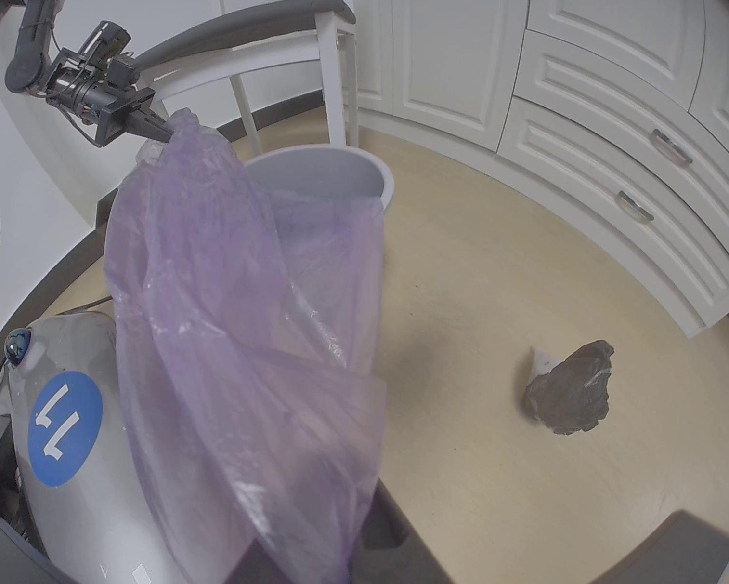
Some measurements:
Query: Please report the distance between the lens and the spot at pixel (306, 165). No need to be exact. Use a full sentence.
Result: From the lens, the spot at pixel (306, 165) is about 34 cm away.
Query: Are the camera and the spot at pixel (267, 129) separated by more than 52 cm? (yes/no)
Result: Yes.
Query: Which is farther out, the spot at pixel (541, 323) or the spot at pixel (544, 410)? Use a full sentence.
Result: Comparing the spot at pixel (544, 410) and the spot at pixel (541, 323), the more distant object is the spot at pixel (541, 323).
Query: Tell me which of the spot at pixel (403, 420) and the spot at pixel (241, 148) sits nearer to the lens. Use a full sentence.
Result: Weighing the spot at pixel (403, 420) against the spot at pixel (241, 148) for camera distance, the nearer is the spot at pixel (403, 420).
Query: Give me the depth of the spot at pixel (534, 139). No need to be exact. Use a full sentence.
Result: The z-distance from the camera to the spot at pixel (534, 139) is 56 cm.
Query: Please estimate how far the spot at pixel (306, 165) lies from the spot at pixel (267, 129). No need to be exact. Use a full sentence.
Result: The direct distance between the spot at pixel (306, 165) and the spot at pixel (267, 129) works out to 98 cm.
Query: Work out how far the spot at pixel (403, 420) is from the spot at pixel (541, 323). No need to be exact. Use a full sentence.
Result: The vector from the spot at pixel (403, 420) to the spot at pixel (541, 323) has a length of 33 cm.
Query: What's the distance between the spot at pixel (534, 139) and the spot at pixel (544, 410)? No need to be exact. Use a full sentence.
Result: Measured in 3D, the distance from the spot at pixel (534, 139) to the spot at pixel (544, 410) is 67 cm.
